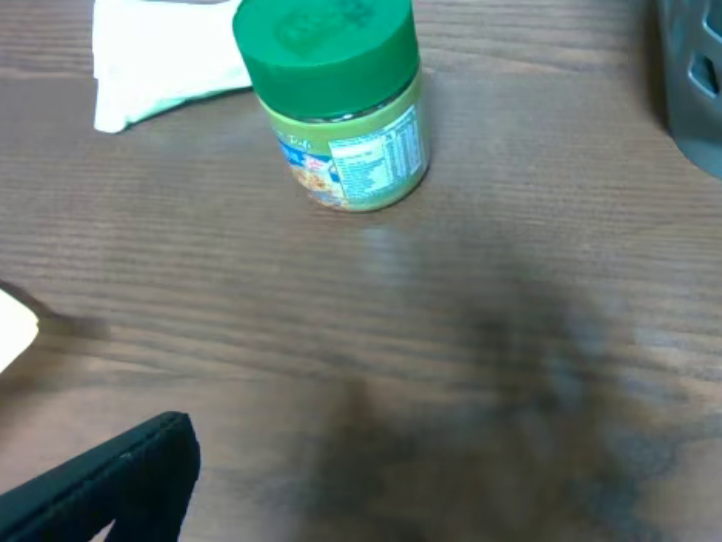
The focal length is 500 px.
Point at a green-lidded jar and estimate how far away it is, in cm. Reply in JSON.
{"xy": [327, 39], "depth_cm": 17.5}
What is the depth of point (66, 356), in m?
0.208
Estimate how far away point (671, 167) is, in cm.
23.8
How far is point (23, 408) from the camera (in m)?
0.197
